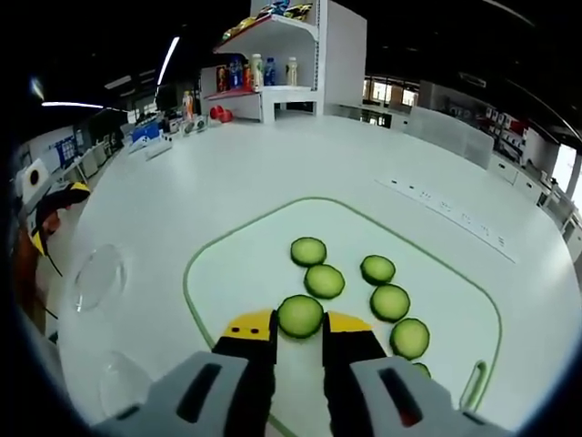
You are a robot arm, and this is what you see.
what is distance of the cucumber slice @ (300, 316) to the camera
A: 38.0 cm
B: 20.5 cm
C: 11.1 cm
Answer: C
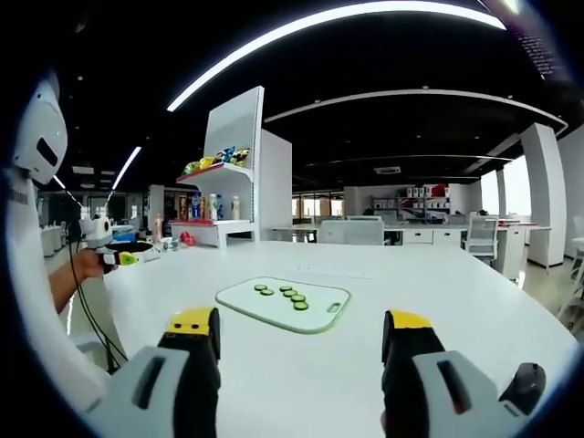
what is distance of the spot at pixel (343, 276) to the camera
A: 38.8 cm
B: 26.1 cm
C: 86.1 cm
D: 57.8 cm
Answer: D
